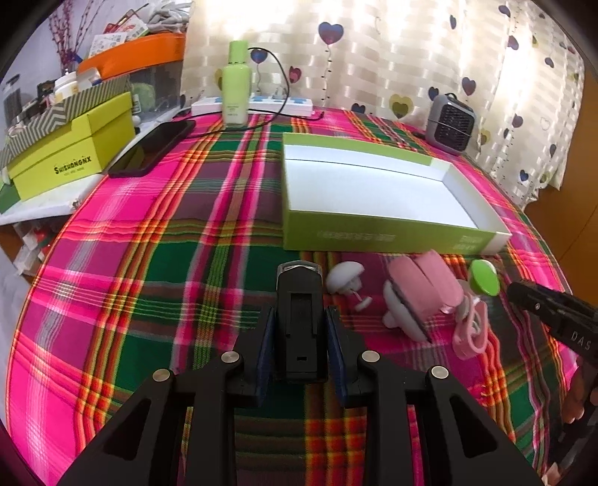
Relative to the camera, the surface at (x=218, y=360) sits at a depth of 75 millimetres.
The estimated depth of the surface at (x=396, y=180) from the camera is 258 millimetres.
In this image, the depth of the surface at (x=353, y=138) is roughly 337 millimetres.
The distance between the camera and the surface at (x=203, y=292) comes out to 135 millimetres.
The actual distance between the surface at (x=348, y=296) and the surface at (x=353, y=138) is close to 296 millimetres.
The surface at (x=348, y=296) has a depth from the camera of 145 millimetres.
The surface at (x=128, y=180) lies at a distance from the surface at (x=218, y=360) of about 256 millimetres.
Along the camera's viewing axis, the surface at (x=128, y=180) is 211 millimetres out.
